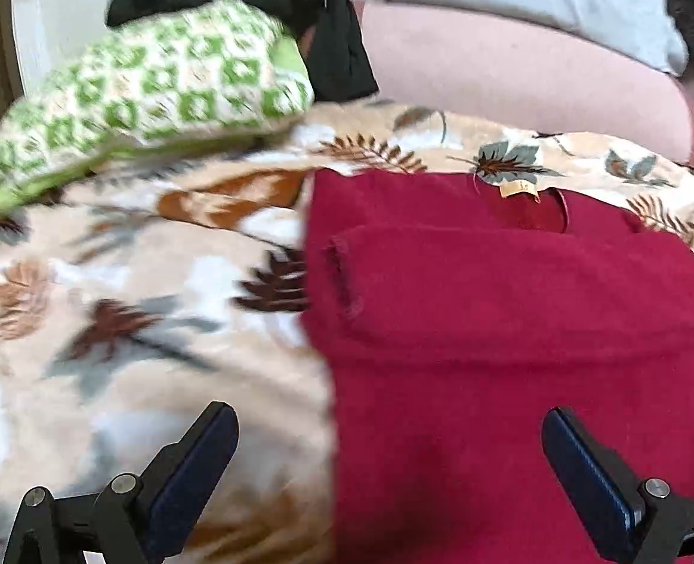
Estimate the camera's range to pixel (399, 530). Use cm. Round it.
Along the camera's viewing axis, pixel (399, 530) is 14 centimeters out.
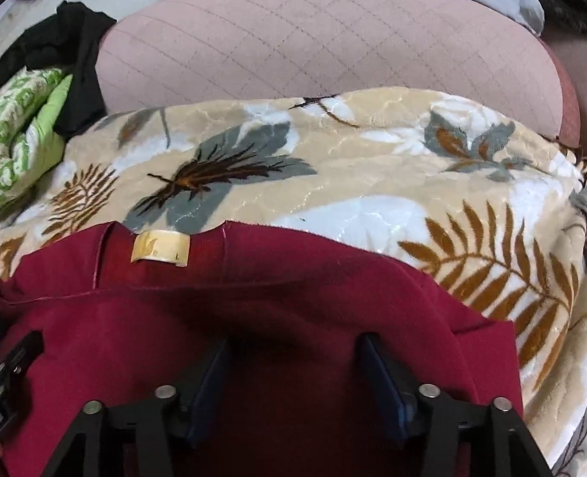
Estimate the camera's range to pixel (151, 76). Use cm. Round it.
Along the camera's viewing axis, pixel (151, 76) is 23 centimeters out.
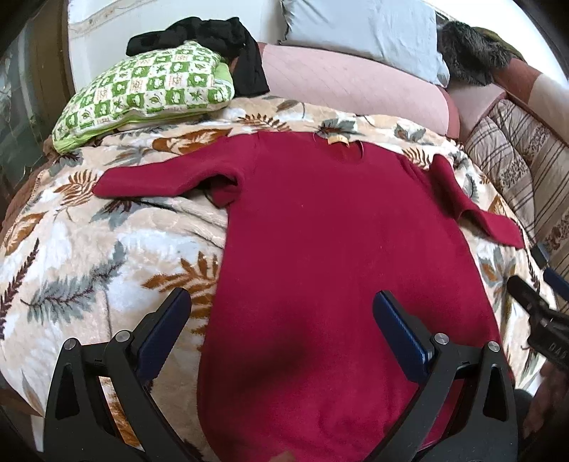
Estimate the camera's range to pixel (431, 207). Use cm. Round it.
Along the camera's viewing axis, pixel (431, 207) is 30 centimeters out.
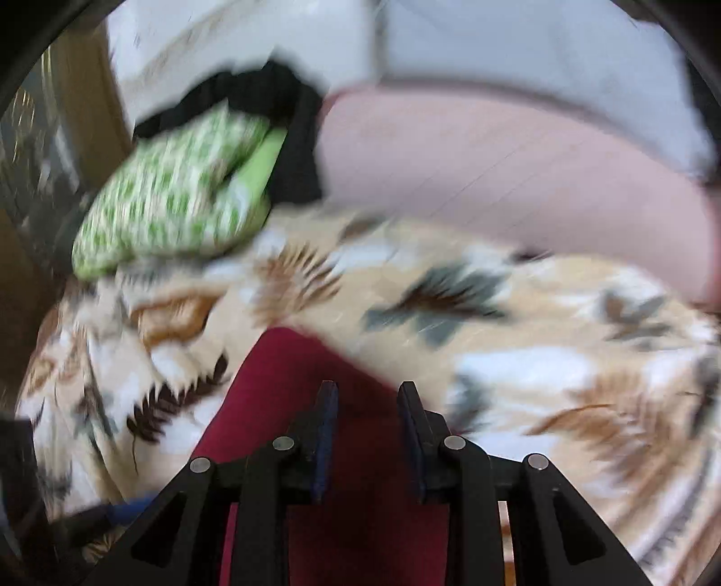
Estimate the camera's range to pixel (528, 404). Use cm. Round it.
Along the camera's viewing axis, pixel (528, 404) is 19 centimeters out.
